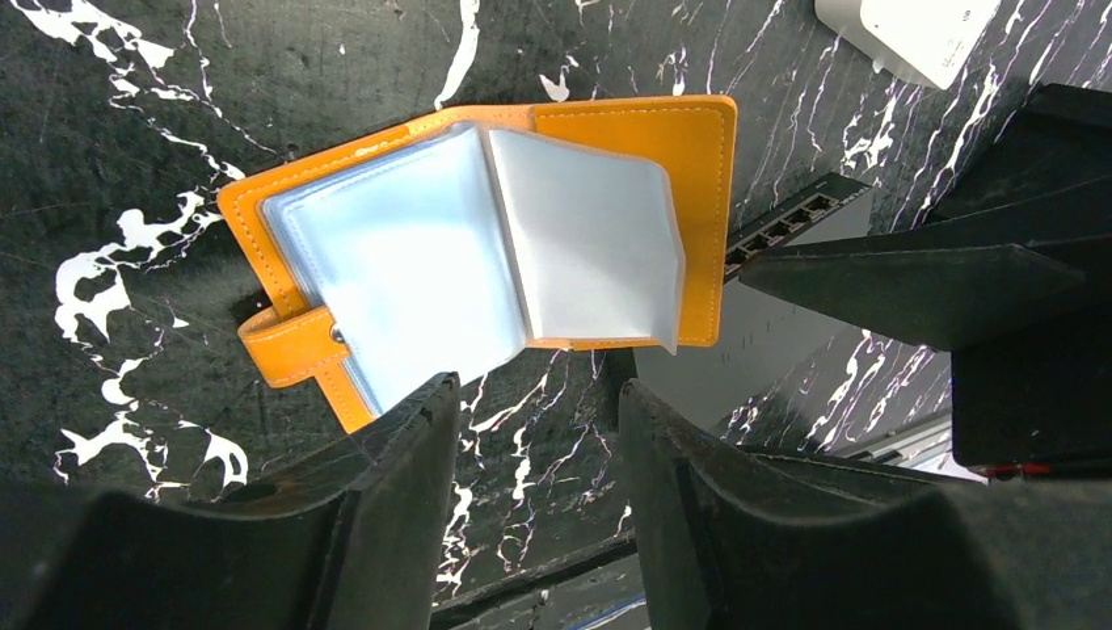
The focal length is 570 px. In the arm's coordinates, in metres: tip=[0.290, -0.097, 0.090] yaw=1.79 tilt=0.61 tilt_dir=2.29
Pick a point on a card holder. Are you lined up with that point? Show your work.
Card holder: at (307, 243)
Going straight down, the gripper lands at: (442, 284)
Offset right in the image ≈ -0.038 m
Offset up in the image ≈ 0.025 m
Image right, in the arm's axes = (cos(yaw), sin(yaw)) = (cos(1.79), sin(1.79)) = (-0.217, 0.976)
Image up, in the arm's axes = (-sin(yaw), cos(yaw)) = (-0.976, -0.217)
Move = offset right × image right + offset up × image up = -0.038 × (-0.217, 0.976) + 0.025 × (-0.976, -0.217) = (-0.016, -0.043) m
Goal = tip + move = (0.290, -0.097) + (-0.016, -0.043) = (0.274, -0.140) m
Length of the move = √((-0.016)² + (-0.043)²) = 0.046 m
Lined up (within 0.02 m)? 0.046 ≥ 0.02, so no
